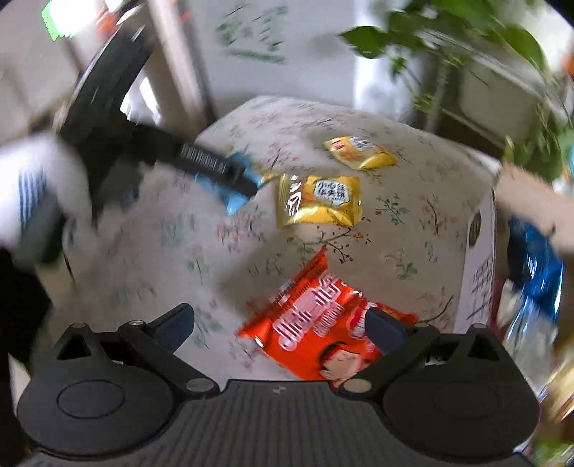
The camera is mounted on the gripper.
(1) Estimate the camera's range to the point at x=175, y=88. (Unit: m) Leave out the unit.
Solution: 0.68
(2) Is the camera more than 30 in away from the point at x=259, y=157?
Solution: No
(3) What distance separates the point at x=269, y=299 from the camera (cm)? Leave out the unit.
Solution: 22
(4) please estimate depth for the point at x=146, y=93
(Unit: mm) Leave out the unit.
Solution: 1027
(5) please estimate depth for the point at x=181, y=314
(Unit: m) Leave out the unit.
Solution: 0.11
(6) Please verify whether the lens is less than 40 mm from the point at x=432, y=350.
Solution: No
